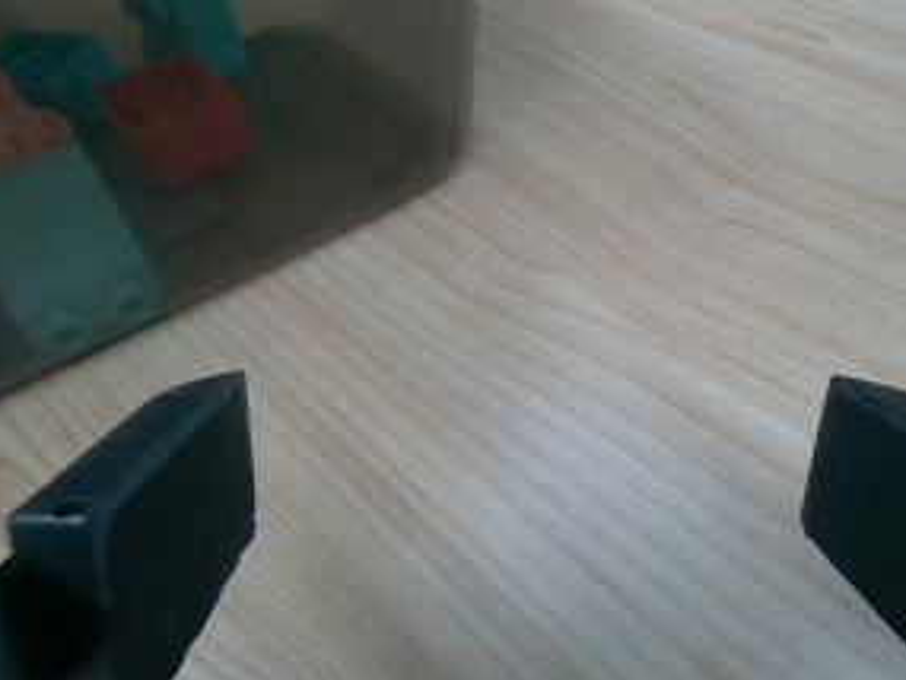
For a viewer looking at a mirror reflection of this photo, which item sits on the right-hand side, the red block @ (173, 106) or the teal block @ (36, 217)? the teal block
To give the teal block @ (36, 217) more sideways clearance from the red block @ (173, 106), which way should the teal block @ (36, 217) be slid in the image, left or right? left
